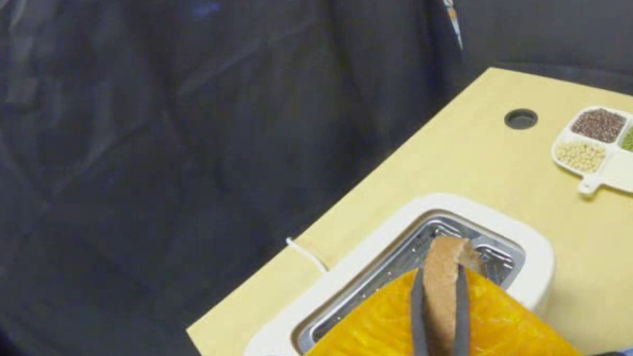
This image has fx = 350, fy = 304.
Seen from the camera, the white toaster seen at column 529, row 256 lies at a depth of 6.2 inches.
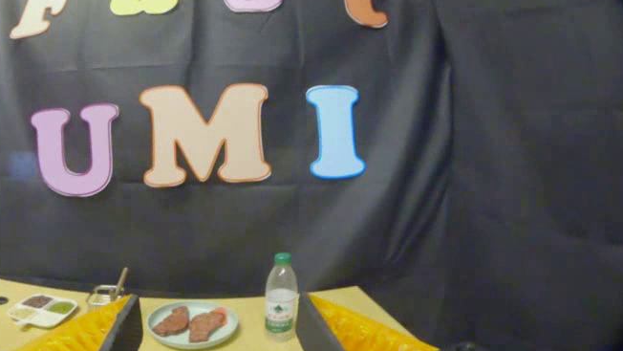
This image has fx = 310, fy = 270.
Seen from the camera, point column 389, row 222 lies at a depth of 37.3 inches.
